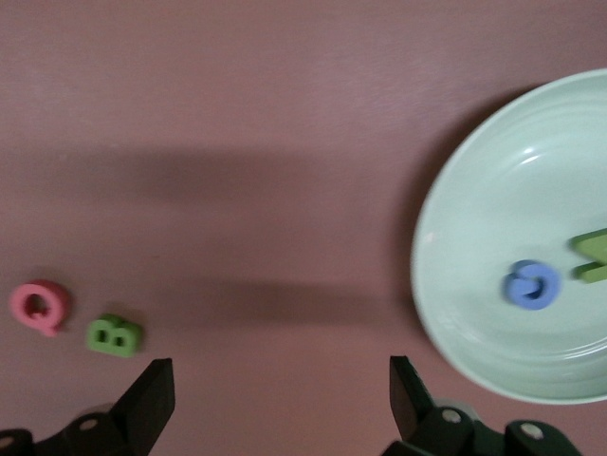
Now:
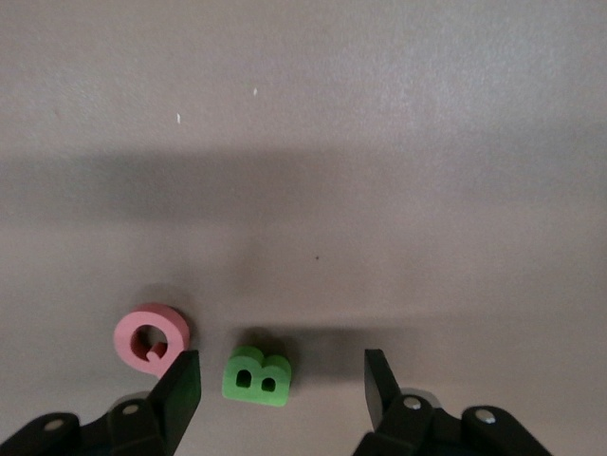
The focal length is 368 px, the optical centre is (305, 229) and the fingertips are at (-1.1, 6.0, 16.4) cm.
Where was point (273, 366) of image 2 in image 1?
[124, 328]
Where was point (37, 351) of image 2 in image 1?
out of view
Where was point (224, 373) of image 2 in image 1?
[89, 332]
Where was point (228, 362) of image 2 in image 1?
[92, 323]
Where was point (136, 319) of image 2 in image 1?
[26, 289]
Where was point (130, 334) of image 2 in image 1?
[21, 299]
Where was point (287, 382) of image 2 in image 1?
[135, 340]
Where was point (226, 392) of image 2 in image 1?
[89, 346]
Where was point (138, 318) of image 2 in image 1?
[29, 289]
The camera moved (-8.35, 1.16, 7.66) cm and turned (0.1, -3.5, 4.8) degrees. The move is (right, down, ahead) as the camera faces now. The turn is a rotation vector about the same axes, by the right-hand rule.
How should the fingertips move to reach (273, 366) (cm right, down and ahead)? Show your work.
Same point in image 1: (124, 328)
Lens distortion: small
With the camera's turn undone = (124, 328) rotated by (-0.1, 3.5, -4.8) degrees = (160, 340)
Parallax in x = 160 - 273 = -113 px
Pixels from centre = 160 - 305 = -145 px
Depth = (focal length · move right - pixels from centre · move ahead) / parallax = (368 · (-8.35) - (-145) · 7.66) / (-113) = (-3072.8 - (-1110.7)) / (-113) = -1962.1 / (-113) = 17.4 cm
Right of the camera = (x - centre x) · depth / focal length = (273 - 305) · 17.4 / 368 = -1.5 cm
Down from the camera = (y - centre y) · depth / focal length = (366 - 229) · 17.4 / 368 = 6.5 cm
From the fingertips = (right, down, depth) - fingertips = (-1.5, 6.5, 17.4) - (-1.1, 6.0, 16.4) = (-0.4, 0.5, 1.0) cm
Between the fingers? maybe
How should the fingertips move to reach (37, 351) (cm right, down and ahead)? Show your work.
Same point in image 1: out of view, so can't triangulate
Depth ≈ 17.9 cm
Right of the camera ≈ -13.2 cm
Down from the camera ≈ 6.0 cm
From the fingertips = (right, down, depth) - fingertips = (-13.2, 6.0, 17.9) - (-1.1, 6.0, 16.4) = (-12.1, 0.0, 1.5) cm
Between the fingers? no
